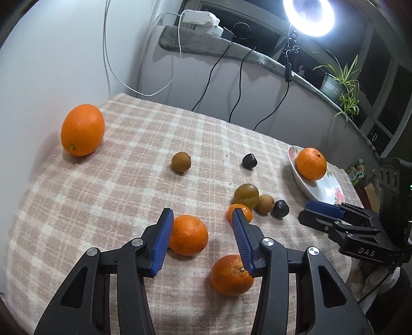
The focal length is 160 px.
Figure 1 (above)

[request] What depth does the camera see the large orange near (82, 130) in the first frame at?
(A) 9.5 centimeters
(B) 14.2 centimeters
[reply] B
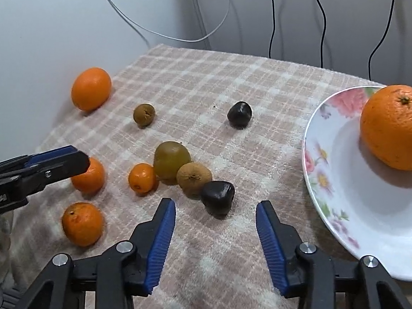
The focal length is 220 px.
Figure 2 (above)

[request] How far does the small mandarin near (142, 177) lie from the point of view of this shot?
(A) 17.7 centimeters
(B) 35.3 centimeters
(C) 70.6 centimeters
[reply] A
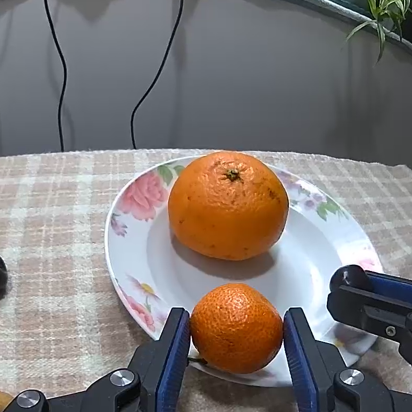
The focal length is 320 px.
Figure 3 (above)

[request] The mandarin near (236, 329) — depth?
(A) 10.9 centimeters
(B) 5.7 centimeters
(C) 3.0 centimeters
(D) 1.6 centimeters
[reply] A
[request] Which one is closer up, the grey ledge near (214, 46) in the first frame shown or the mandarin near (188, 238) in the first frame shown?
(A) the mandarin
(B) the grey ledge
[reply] A
